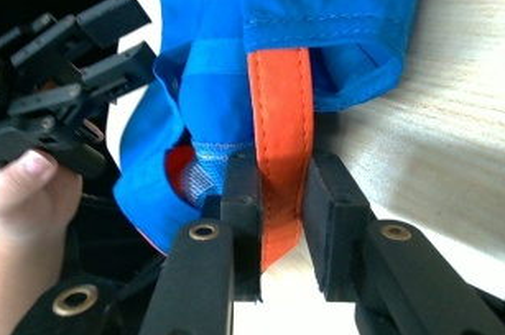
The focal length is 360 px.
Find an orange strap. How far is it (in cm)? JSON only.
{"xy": [280, 105], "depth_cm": 9.0}
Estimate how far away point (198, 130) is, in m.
0.138
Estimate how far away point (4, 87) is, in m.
0.215
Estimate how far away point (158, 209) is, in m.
0.166
